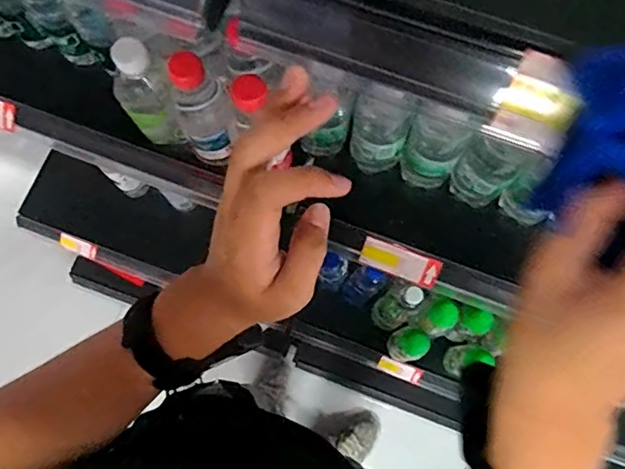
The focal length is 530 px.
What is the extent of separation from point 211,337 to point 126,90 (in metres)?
0.302

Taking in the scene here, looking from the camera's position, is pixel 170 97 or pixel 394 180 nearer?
pixel 170 97

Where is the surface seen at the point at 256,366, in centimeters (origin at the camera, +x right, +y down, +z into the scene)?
(-15.4, 36.3, 145.0)

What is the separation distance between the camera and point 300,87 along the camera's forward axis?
0.850 ft

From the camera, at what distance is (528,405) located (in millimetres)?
263

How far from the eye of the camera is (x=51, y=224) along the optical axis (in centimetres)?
123.5

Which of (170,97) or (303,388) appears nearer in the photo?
(170,97)

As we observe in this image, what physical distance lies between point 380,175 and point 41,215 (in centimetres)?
93.4

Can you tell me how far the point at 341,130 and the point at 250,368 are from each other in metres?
1.021

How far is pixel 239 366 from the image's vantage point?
1435 mm

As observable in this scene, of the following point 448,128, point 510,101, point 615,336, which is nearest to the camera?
point 615,336

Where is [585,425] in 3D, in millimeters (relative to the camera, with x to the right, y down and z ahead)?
(139, 97, 268)

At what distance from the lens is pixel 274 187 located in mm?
257

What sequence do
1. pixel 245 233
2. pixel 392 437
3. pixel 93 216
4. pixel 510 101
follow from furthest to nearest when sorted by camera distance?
pixel 392 437, pixel 93 216, pixel 245 233, pixel 510 101

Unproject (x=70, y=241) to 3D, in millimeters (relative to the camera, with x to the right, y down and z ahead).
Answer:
(-562, 17, 1224)

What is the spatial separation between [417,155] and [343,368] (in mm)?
1016

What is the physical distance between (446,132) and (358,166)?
13.3cm

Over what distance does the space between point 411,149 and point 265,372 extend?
1048mm

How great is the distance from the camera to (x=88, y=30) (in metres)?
0.612

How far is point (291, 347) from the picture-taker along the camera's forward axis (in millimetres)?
1457

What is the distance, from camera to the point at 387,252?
62.4 cm

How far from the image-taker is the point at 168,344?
35.4 centimetres

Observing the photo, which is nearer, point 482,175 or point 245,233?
point 245,233
